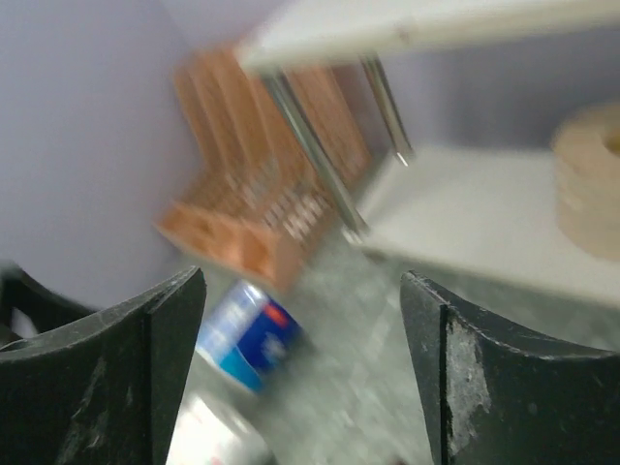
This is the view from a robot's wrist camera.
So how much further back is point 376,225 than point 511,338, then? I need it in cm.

46.0

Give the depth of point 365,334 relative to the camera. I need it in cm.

51.1

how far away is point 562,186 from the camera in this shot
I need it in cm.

36.9

